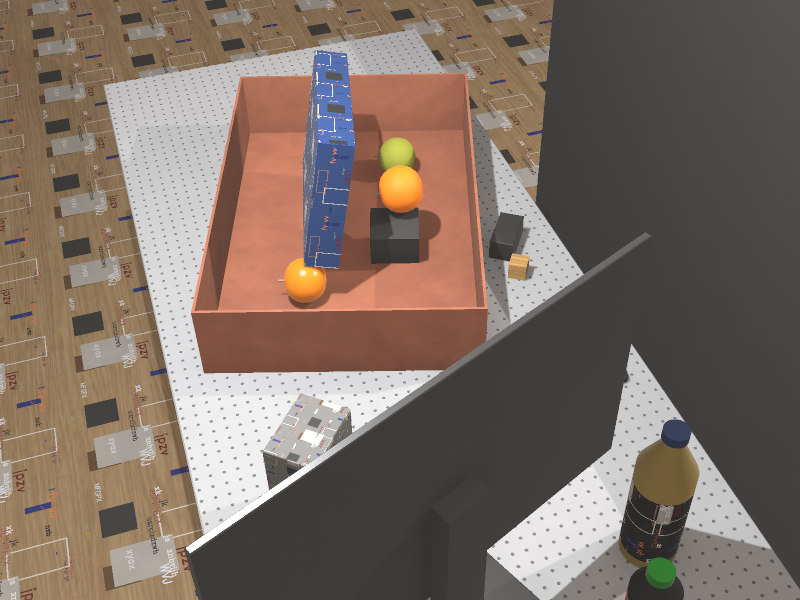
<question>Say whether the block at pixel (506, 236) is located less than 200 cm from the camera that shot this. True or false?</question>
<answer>True.</answer>
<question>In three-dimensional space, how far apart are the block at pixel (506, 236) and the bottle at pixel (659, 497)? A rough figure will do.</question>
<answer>I'd say 60 cm.</answer>
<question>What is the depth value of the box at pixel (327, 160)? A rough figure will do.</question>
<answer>The box at pixel (327, 160) sits about 144 cm away.</answer>
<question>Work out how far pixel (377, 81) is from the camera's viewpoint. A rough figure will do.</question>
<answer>The camera is 184 cm from pixel (377, 81).</answer>
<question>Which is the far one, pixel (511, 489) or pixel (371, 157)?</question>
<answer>Farther: pixel (371, 157)</answer>
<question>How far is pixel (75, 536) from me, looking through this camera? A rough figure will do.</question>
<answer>218 cm or so.</answer>
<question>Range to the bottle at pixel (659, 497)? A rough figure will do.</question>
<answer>Approximately 114 cm.</answer>
